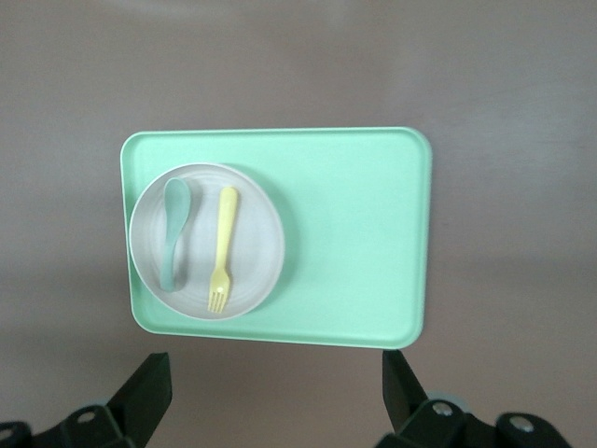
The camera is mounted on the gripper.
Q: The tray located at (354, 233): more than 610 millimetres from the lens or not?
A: no
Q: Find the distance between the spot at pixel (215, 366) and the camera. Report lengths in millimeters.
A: 491 millimetres
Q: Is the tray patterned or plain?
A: The tray is a plain, solid mint green.
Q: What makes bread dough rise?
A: Yeast
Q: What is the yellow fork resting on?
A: The yellow fork is resting on the white plate.
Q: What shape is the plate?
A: The plate is round.
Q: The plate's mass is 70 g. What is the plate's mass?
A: The plate's mass is 70 g.
